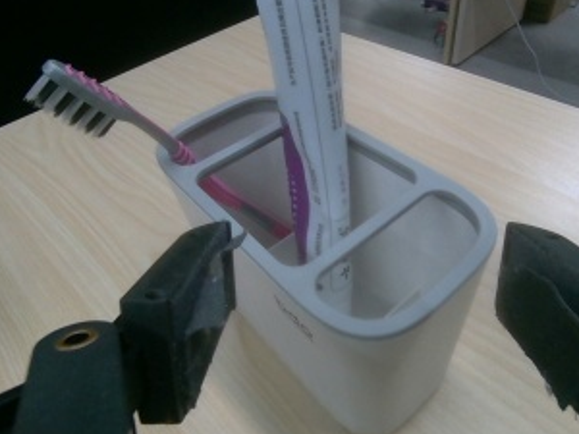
Range to the holder at (354,373)? Answer in a sentence.
=> The holder at (354,373) has a depth from the camera of 14.9 cm.
What's the depth of the pink toothbrush at (112,108) in this frame? Answer in a sentence.
=> From where the picture was taken, the pink toothbrush at (112,108) is about 15.9 cm away.
How long would a straight line from the point at (487,62) to the tube at (309,95) be? Answer in a sentence.
=> Taking depth into account, the point at (487,62) and the tube at (309,95) are 184.8 cm apart.
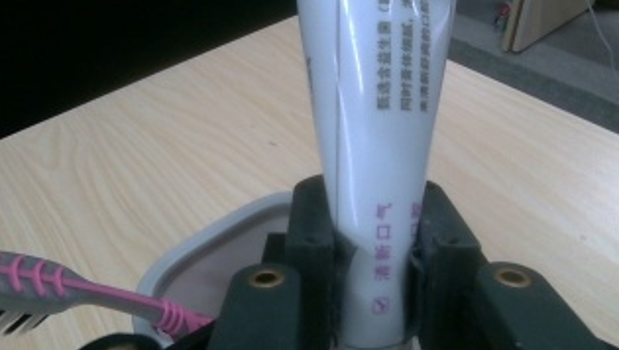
Range to the pink toothbrush at (16,286)? Answer in a sentence.
=> The pink toothbrush at (16,286) has a depth from the camera of 9.1 cm.
What's the depth of the toothpaste tube at (370,130) in this frame? Answer in a sentence.
=> From where the picture was taken, the toothpaste tube at (370,130) is about 7.5 cm away.
How long would a straight line from the pink toothbrush at (16,286) to the toothpaste tube at (370,130) be? Answer in a sentence.
=> Taking depth into account, the pink toothbrush at (16,286) and the toothpaste tube at (370,130) are 8.1 cm apart.
